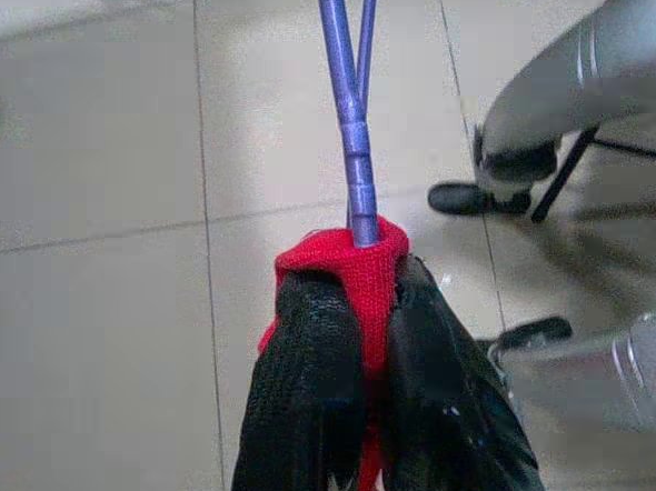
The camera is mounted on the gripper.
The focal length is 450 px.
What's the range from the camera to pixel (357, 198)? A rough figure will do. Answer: About 0.07 m.
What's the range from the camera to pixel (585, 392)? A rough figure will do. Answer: About 0.38 m.
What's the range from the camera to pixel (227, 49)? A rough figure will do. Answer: About 0.99 m.
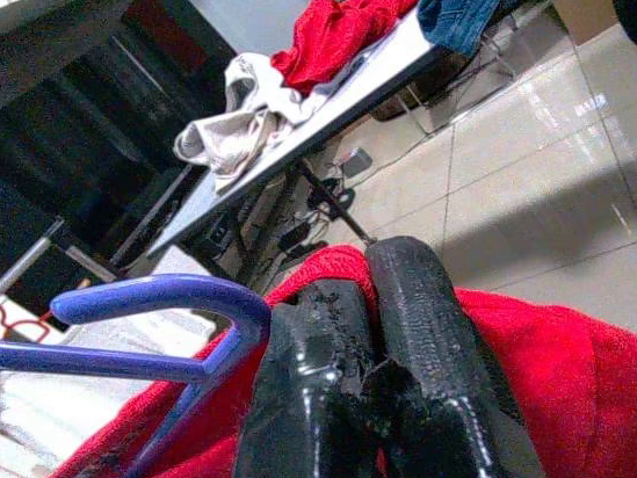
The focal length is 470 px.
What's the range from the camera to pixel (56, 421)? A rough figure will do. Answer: About 0.93 m.
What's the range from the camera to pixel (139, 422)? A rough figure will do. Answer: About 0.12 m.
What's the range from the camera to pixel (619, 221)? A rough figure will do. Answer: About 1.09 m.
